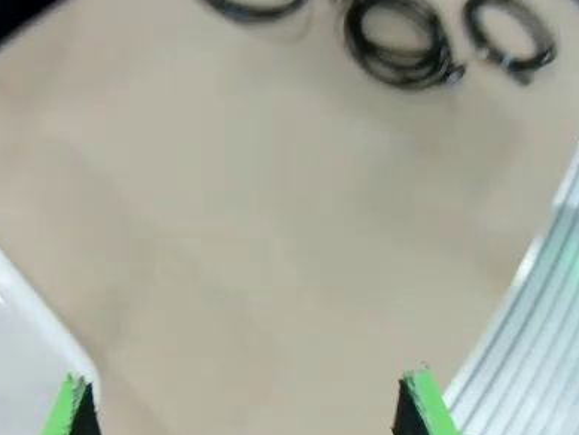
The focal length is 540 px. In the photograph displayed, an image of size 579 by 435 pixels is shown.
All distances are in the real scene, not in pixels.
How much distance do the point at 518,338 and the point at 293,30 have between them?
51.5cm

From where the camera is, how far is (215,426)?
1.440 ft

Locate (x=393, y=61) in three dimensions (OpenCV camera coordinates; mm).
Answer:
(129, -190, 636)

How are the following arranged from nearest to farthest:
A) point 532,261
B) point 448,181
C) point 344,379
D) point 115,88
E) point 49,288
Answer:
point 49,288 → point 344,379 → point 115,88 → point 448,181 → point 532,261

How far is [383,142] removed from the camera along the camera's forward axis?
0.592 metres

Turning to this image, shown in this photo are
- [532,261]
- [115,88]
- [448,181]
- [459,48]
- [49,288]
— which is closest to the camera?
[49,288]

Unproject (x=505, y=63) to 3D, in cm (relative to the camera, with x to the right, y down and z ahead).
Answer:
(29.6, -21.1, 67.9)

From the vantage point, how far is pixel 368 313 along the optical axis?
51.3 cm

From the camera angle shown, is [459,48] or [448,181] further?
[459,48]

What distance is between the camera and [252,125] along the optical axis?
0.561 m

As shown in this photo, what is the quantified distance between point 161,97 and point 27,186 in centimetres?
16.8

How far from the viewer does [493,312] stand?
0.547m

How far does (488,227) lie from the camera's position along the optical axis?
587mm

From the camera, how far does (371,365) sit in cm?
49.4

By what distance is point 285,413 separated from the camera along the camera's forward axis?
458mm

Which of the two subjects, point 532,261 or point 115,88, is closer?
point 115,88

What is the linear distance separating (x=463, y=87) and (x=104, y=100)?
0.436 m

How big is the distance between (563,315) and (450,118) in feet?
1.199

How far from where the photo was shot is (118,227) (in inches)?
19.14

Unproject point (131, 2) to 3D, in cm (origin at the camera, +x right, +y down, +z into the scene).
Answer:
(-18.3, -25.9, 59.0)

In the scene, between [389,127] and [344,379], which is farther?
[389,127]

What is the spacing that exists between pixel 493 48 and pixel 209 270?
1.598 feet

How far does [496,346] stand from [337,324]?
1.056ft
